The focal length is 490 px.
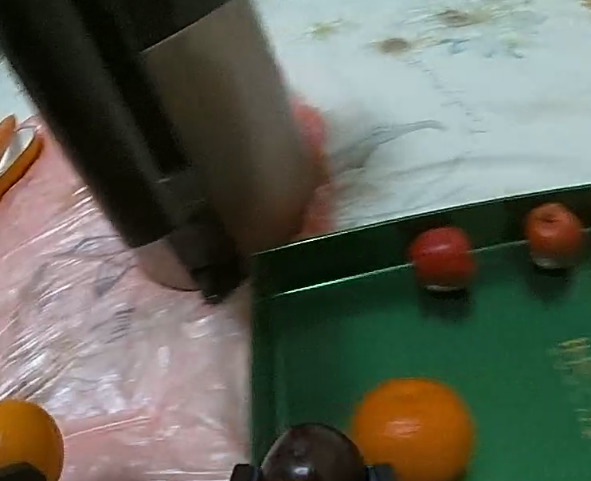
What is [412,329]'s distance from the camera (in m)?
0.229

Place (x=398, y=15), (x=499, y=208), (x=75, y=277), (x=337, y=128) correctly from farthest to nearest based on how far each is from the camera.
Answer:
1. (x=398, y=15)
2. (x=337, y=128)
3. (x=75, y=277)
4. (x=499, y=208)

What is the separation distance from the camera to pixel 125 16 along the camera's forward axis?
0.624ft

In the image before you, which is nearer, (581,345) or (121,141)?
(121,141)

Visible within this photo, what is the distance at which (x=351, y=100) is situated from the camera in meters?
0.398

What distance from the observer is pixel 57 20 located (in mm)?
140

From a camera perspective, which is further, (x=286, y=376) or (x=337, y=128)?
(x=337, y=128)

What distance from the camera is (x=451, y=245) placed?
231 mm

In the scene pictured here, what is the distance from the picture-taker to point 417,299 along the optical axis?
0.242 metres

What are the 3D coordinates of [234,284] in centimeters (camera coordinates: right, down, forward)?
(-3.6, 2.5, 28.7)

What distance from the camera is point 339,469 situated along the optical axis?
0.329 feet

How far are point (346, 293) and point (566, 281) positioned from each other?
0.386 feet

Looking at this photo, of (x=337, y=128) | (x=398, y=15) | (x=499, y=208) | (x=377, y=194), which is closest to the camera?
(x=499, y=208)

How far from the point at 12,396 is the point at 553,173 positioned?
0.372 m

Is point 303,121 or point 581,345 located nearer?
point 581,345

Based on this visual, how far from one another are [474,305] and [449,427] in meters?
0.091

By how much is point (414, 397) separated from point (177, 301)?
0.580 feet

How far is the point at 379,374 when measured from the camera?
0.215m

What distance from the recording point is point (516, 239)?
0.253m

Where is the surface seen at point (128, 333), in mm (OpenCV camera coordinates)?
(-102, 53, 283)

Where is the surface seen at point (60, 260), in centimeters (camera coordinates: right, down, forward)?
(-18.6, 0.8, 35.9)

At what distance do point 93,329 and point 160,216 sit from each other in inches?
5.33

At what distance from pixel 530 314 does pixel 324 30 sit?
0.435m
